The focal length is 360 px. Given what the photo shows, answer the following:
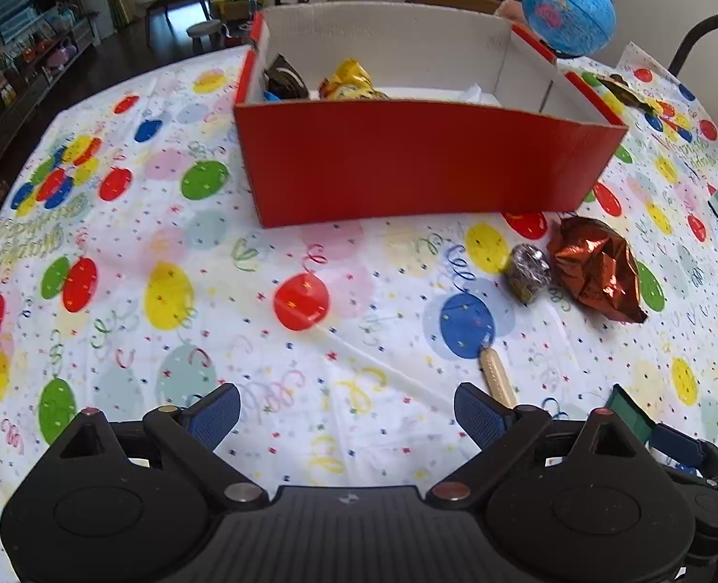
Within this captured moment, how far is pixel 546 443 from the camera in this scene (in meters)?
0.078

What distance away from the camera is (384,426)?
0.191m

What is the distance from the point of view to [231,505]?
5.4 cm

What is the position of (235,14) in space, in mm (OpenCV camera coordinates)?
(-956, -2227, 2072)

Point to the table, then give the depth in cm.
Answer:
[303,318], 22.1 cm

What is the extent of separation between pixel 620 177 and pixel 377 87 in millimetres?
310

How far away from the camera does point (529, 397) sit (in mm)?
202

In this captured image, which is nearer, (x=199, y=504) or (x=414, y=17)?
(x=199, y=504)

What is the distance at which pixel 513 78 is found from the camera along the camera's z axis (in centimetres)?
32.5

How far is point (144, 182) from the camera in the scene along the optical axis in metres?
0.278

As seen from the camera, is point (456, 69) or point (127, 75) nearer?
point (456, 69)

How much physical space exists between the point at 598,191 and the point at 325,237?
0.290m

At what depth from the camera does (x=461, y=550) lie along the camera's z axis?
0.044 metres

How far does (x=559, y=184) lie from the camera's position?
0.244 meters

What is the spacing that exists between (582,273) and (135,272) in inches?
12.85

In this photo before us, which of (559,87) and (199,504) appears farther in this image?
(559,87)

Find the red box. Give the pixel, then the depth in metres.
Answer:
[423,161], 0.212 metres

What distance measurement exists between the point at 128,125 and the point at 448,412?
448mm

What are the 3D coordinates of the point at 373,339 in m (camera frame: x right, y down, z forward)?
(0.009, 0.029, 0.217)
